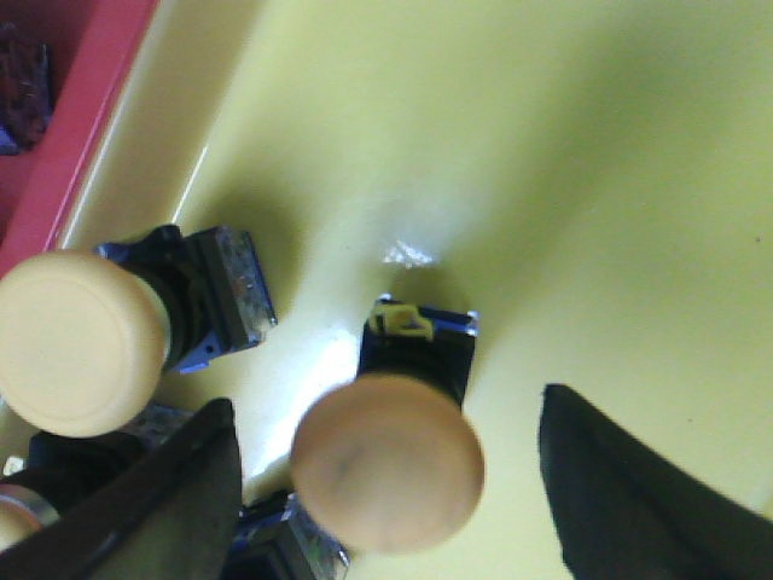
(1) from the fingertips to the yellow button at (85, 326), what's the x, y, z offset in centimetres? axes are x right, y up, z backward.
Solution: -5.9, 2.2, 0.3
